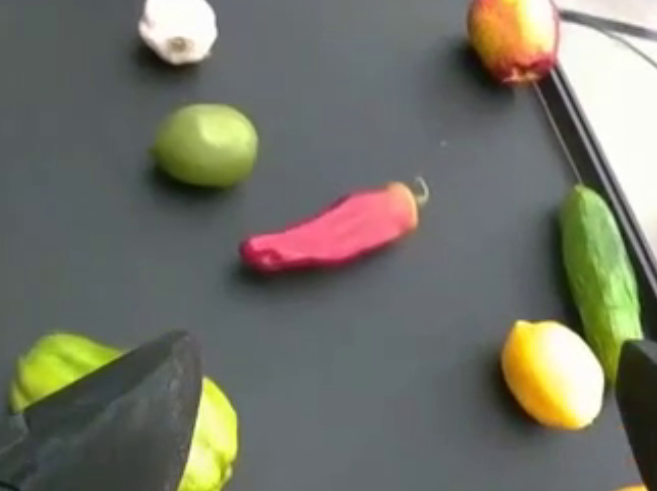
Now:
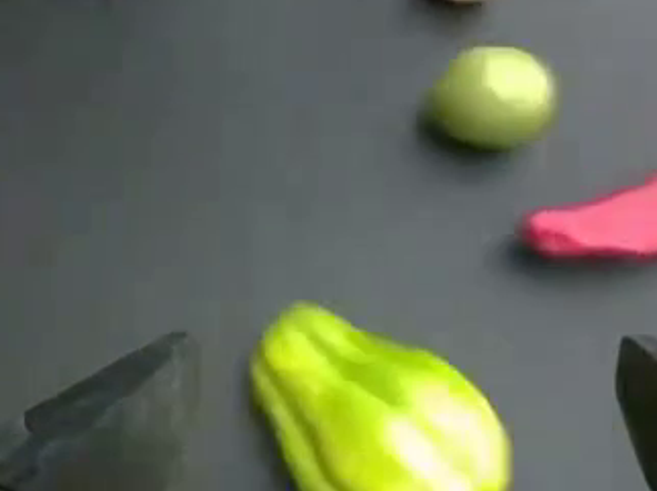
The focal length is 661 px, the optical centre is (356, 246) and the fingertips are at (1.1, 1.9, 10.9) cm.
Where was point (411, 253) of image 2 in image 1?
[148, 281]
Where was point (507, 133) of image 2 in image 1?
[223, 175]
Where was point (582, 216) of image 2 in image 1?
[287, 237]
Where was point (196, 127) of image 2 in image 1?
out of view
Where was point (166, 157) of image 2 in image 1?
out of view
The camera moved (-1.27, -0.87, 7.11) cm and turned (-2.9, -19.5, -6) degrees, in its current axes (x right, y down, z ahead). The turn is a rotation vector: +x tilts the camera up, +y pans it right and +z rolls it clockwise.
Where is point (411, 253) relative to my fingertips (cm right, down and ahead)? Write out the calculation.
Match in image 1: (148, 281)
Lens distortion: small
Corrected for the turn = (148, 281) rotated by (2.9, 19.5, 6) degrees = (379, 237)
Shift in x = 379 − 411 = -32 px
Pixels from centre = 379 − 356 = 23 px
Depth = (focal length × move right − pixels from centre × move ahead) ÷ shift = (661 × (-1.27) − 23 × 7.11) ÷ (-32) = (-839.47 − 163.53) ÷ (-32) = -1003 ÷ (-32) = 31.3 cm
Right of the camera = (x − centre x) × depth ÷ focal length = (411 − 356) × 31.3 ÷ 661 = 2.6 cm
Down from the camera = (y − centre y) × depth ÷ focal length = (253 − 246) × 31.3 ÷ 661 = 0.3 cm
Offset = (right, down, depth) − fingertips = (2.6, 0.3, 31.3) − (1.1, 1.9, 10.9) = (1.5, -1.6, 20.4) cm
Would the fingertips close on that exact spot? no
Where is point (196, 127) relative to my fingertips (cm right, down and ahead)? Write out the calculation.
Match in image 1: out of view, so can't triangulate
Depth ≈ 31.8 cm
Right of the camera = (x − centre x) × depth ÷ focal length = (196 − 356) × 31.8 ÷ 661 = -7.7 cm
Down from the camera = (y − centre y) × depth ÷ focal length = (127 − 246) × 31.8 ÷ 661 = -5.7 cm
Offset = (right, down, depth) − fingertips = (-7.7, -5.7, 31.8) − (1.1, 1.9, 10.9) = (-8.8, -7.6, 20.9) cm
Would the fingertips close on that exact spot? no
